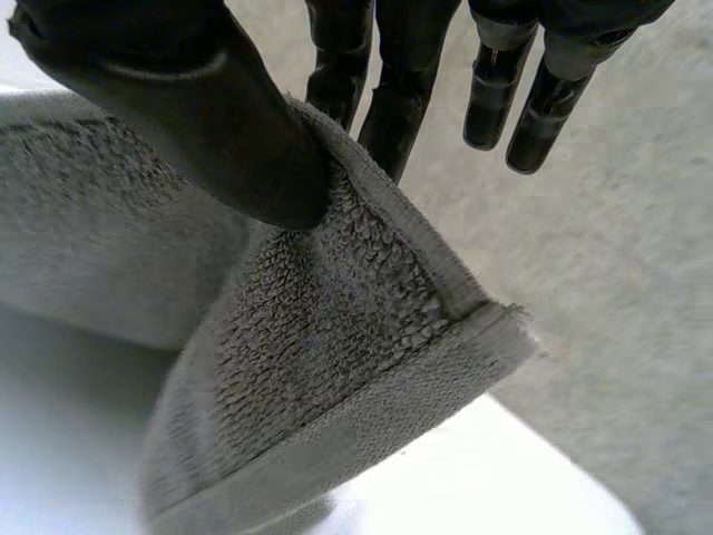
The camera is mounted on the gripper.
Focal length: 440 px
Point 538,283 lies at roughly 67.5 cm from the camera.
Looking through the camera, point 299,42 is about 81.1 cm away.
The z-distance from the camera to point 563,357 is 67.0 cm.
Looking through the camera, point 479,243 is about 70.8 cm away.
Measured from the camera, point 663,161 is 58.8 cm away.
